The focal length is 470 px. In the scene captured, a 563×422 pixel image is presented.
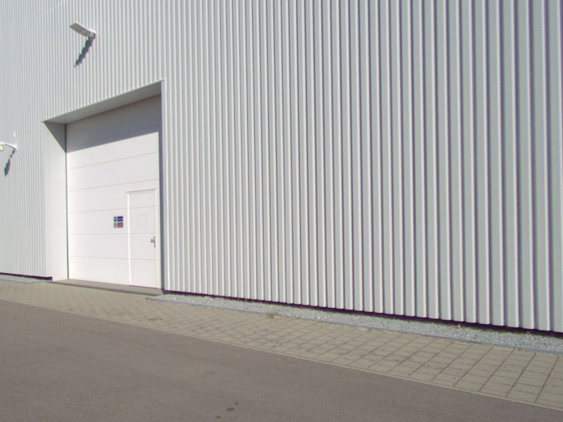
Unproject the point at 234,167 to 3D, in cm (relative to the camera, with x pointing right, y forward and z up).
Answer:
(-84, 825, 75)

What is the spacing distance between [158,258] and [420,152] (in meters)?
6.31

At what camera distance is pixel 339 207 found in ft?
23.2

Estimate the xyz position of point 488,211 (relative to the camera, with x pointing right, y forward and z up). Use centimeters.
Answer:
(246, 597, -2)

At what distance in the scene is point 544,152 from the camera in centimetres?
568

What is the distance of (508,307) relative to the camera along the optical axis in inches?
230

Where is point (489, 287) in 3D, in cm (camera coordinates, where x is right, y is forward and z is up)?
(247, 595, -90)

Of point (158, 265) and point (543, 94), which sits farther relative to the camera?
point (158, 265)

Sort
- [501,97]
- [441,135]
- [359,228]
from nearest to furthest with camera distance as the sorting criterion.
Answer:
1. [501,97]
2. [441,135]
3. [359,228]

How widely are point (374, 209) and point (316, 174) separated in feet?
3.51

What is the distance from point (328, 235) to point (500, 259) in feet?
7.55

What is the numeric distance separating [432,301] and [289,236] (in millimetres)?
2337

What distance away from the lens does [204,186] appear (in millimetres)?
8676

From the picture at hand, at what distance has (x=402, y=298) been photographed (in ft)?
21.4

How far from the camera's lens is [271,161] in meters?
7.85

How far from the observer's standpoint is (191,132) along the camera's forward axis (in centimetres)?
892

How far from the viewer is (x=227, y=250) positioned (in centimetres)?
832

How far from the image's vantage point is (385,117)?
6713 millimetres

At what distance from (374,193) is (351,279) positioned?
125 centimetres

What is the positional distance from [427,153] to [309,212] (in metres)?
1.94

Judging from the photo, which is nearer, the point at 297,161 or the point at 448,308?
the point at 448,308

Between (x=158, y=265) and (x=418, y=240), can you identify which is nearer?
(x=418, y=240)

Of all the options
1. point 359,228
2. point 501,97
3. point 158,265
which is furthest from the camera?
point 158,265
